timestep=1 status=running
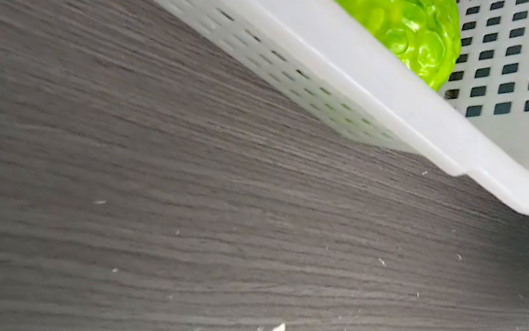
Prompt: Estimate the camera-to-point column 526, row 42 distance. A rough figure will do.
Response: ~0.18m

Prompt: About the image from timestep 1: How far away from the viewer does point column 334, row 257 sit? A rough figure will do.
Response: ~0.21m

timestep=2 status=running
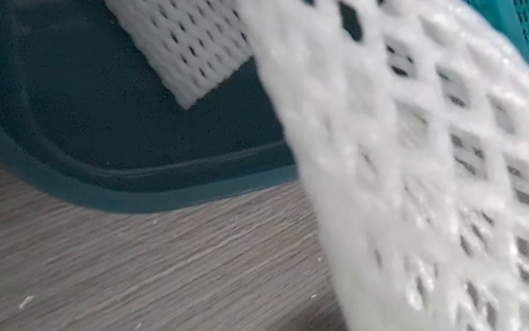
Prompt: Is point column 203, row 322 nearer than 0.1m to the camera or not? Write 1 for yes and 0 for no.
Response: 0

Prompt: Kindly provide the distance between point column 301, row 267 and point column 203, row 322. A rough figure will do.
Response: ~0.05m

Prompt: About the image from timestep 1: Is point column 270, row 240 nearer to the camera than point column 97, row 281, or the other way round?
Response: Point column 97, row 281

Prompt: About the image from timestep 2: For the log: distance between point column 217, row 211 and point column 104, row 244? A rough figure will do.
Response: ~0.05m

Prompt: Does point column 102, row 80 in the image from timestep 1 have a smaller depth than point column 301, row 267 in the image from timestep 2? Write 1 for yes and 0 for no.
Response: 1

